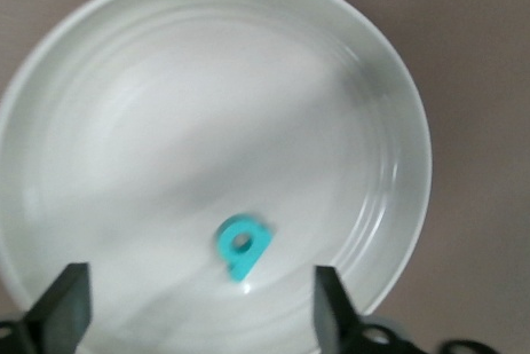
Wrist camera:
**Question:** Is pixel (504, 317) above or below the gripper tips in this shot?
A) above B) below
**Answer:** B)

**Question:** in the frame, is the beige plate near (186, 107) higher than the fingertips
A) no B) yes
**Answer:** B)

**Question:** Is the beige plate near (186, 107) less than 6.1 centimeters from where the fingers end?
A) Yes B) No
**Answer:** B)

